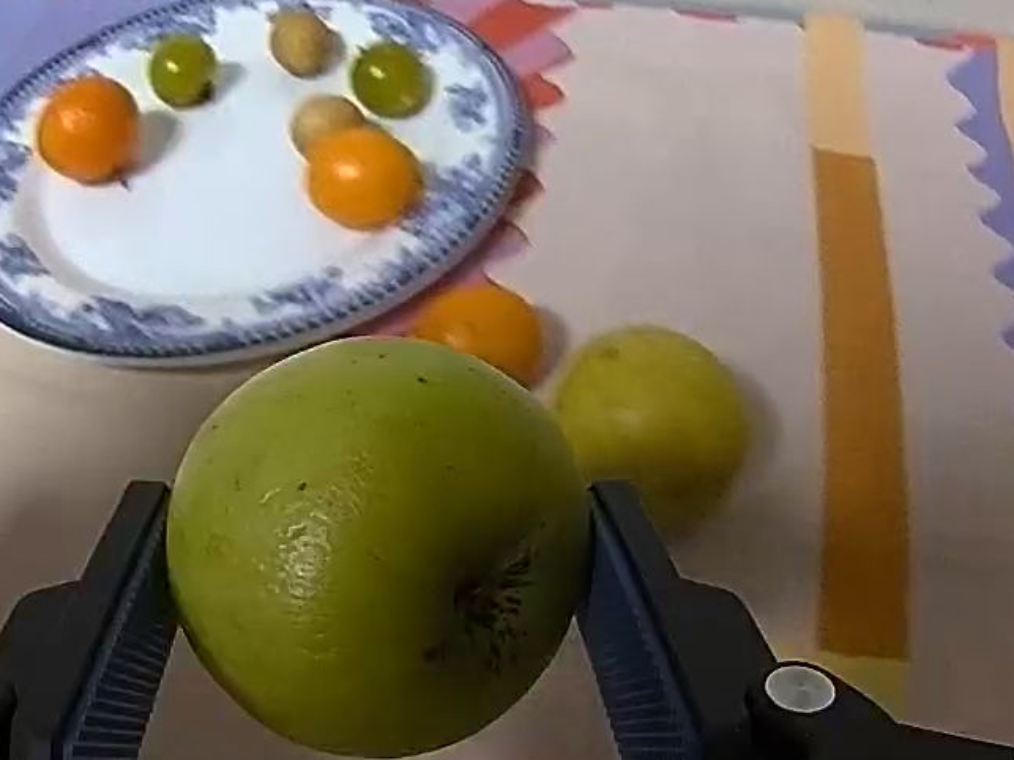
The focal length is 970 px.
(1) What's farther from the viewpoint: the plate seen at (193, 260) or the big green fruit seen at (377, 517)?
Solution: The plate.
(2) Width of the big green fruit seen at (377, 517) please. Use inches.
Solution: Roughly 1.8 inches.
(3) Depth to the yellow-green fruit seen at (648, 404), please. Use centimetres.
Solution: Roughly 20.8 centimetres.
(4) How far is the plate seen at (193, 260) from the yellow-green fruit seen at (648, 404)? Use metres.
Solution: Roughly 0.168 metres.
